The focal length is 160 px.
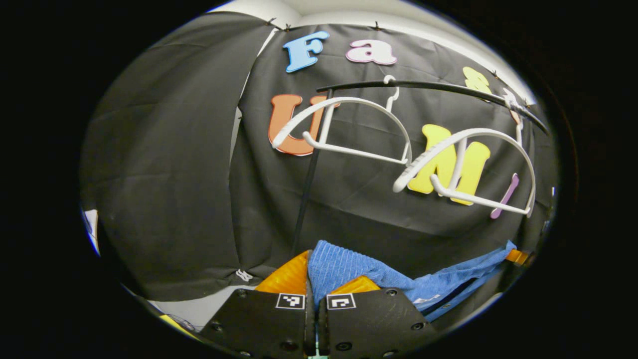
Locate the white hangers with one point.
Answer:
(349, 129)

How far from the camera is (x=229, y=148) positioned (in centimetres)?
62.3

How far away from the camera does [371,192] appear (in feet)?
1.77

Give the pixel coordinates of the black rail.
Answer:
(438,86)

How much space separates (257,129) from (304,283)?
69.1cm

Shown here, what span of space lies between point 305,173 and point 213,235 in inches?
23.07

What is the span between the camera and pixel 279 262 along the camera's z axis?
2.634 ft

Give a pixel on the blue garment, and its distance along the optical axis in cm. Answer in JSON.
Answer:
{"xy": [358, 271], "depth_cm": 9.5}

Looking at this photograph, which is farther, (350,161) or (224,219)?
(224,219)

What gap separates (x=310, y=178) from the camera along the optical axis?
1.344ft

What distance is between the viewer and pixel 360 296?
0.212ft

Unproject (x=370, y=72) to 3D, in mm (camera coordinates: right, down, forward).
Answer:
(207, -500, 464)

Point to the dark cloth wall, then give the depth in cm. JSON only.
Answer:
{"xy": [349, 199], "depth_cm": 57.3}

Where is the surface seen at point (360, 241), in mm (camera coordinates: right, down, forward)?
(170, 269, 591)

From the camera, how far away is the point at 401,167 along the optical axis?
494mm

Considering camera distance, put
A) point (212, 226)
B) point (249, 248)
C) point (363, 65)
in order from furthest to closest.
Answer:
point (249, 248), point (212, 226), point (363, 65)

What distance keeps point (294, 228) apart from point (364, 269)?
2.105 feet

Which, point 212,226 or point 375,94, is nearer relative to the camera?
point 375,94

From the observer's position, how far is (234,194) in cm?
73.0

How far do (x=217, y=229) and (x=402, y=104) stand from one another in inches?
40.53

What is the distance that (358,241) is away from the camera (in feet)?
1.95
